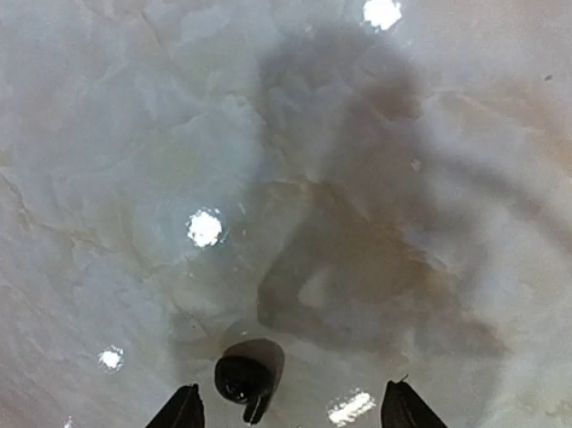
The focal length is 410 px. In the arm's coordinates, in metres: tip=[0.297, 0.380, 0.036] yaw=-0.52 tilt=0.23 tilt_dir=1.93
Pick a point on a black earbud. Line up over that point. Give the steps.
Black earbud: pixel (244, 381)
Where the gripper would land: (306, 346)
Gap right in the image ≈ -0.018 m
Gap up in the image ≈ -0.010 m
Image right, in the arm's axes = (cos(yaw), sin(yaw)) = (cos(-0.52), sin(-0.52)) = (0.868, -0.497)
Image up, in the arm's axes = (-sin(yaw), cos(yaw)) = (0.497, 0.868)
Move = gap right × image right + gap up × image up = -0.018 × (0.868, -0.497) + (-0.010) × (0.497, 0.868) = (-0.021, 0.000) m
New position = tip + move = (0.297, 0.380) + (-0.021, 0.000) = (0.276, 0.380) m
Length of the move = √((-0.021)² + 0.000²) = 0.021 m
Lined up before the move (within 0.02 m)? 0.021 ≥ 0.02, so no
